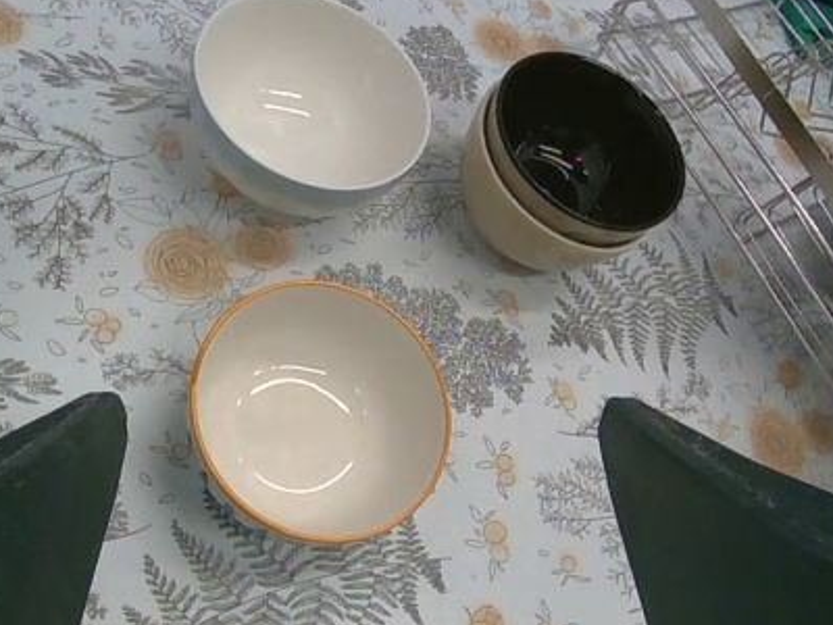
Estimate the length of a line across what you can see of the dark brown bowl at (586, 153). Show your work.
Actual span ≈ 11.1 cm
Edges: (506, 72), (658, 224)
Span in pixels = sqrt((658 - 506)^2 + (224 - 72)^2) = 215 px
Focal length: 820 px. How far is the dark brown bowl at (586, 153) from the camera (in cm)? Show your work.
Distance from the camera = focal length * actual span / span in pixels = 820 * 11.1 / 215 = 42.3 cm
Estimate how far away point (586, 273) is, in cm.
49.3
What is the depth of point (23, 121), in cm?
39.3
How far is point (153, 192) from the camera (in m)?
0.40
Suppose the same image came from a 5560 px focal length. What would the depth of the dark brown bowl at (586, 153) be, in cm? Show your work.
Distance from the camera = focal length * actual span / span in pixels = 5560 * 11.1 / 215 = 287.1 cm
